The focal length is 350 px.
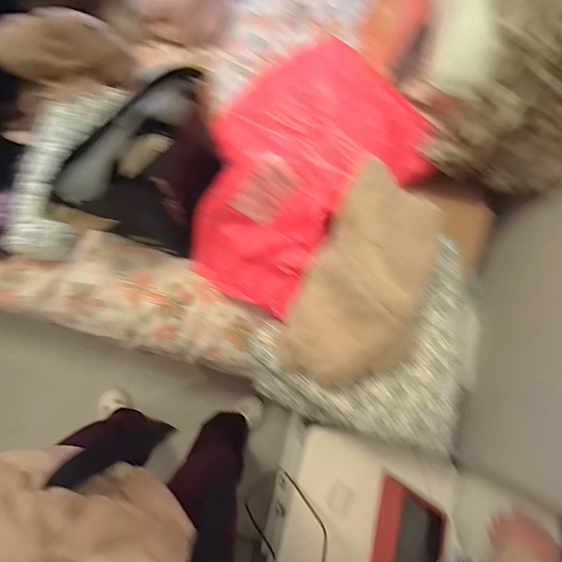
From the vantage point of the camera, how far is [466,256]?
671 mm

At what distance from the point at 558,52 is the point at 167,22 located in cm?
79.0

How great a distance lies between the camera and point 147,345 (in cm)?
83.7

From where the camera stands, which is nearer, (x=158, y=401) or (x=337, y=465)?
(x=337, y=465)

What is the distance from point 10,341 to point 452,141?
1.848m

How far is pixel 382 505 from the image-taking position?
0.733 m

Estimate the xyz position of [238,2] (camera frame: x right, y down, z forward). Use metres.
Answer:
(-0.096, -0.634, 0.803)

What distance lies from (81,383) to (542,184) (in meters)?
1.973

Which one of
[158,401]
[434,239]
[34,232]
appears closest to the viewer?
[434,239]

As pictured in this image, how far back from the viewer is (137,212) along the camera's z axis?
699mm

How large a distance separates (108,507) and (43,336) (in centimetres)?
172.7

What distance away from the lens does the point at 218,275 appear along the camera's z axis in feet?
2.450

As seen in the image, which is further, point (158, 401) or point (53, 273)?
point (158, 401)

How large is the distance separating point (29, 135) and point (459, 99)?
875 millimetres

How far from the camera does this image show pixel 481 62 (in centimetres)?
47.5

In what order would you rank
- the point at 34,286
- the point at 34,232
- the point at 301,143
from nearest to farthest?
the point at 301,143 < the point at 34,232 < the point at 34,286

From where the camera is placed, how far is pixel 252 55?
0.886 m

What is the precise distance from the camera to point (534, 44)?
0.442m

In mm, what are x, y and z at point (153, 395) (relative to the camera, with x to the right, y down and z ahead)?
(-675, 610, 1875)

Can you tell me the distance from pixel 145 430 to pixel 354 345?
87.0cm

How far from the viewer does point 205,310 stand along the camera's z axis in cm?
77.8

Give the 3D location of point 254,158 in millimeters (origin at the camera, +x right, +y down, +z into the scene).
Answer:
(-44, -208, 599)

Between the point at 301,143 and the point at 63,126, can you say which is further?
the point at 63,126
